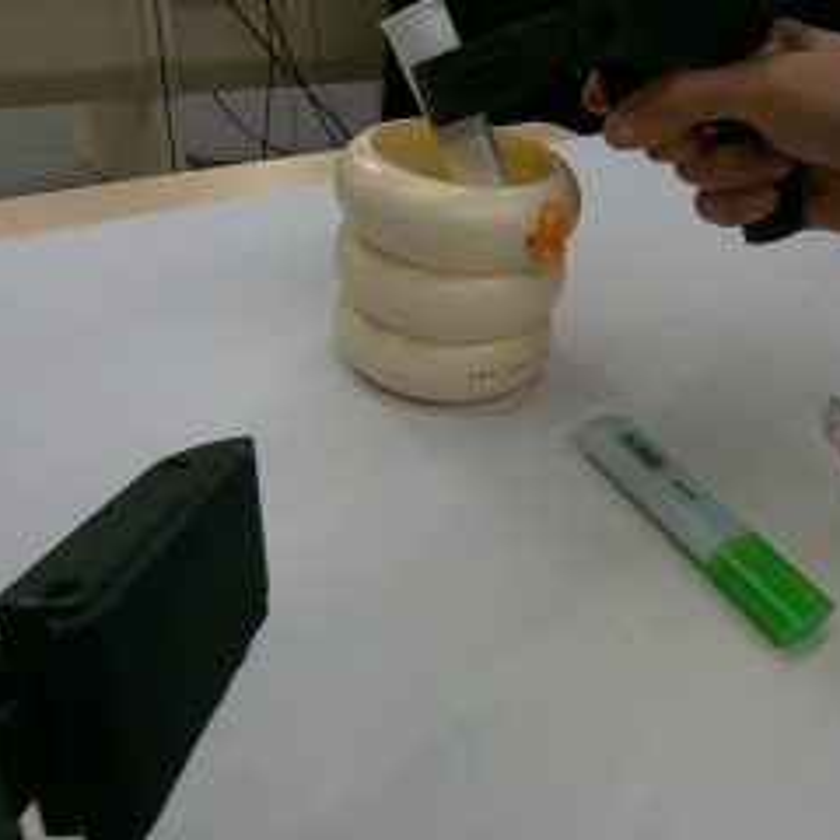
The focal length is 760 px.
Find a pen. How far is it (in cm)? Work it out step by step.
Pixel: (740, 561)
Edge pixels: (600, 420), (811, 630)
Apparent size = sqrt((811 - 600)^2 + (630 - 420)^2) = 298 px
True size ≈ 11.6 cm
Distance from the camera = focal length * true size / apparent size = 760 * 11.6 / 298 = 29.6 cm
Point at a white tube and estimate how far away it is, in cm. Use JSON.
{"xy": [460, 141], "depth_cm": 29.4}
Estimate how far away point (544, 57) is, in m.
0.258
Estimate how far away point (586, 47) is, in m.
0.245
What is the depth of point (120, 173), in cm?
182.2
